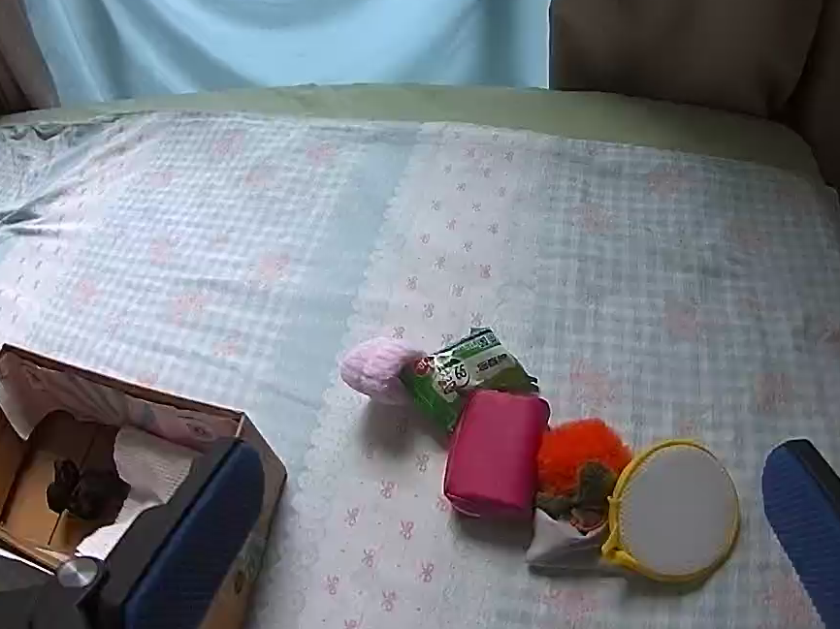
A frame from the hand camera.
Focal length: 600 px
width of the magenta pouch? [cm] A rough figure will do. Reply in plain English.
A gripper closing on the magenta pouch needs an opening of about 7 cm.

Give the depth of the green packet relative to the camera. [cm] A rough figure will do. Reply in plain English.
The green packet appears at a camera distance of 48 cm.

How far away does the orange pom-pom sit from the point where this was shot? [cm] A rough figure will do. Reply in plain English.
The camera sees the orange pom-pom at a depth of 42 cm.

